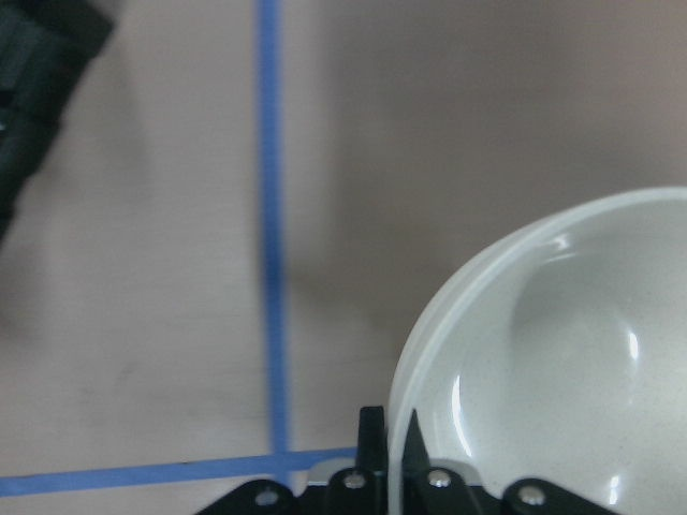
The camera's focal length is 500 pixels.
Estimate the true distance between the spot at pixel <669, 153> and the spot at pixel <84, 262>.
about 281 millimetres

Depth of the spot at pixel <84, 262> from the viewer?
about 223 millimetres

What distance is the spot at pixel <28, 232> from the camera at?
about 218 millimetres

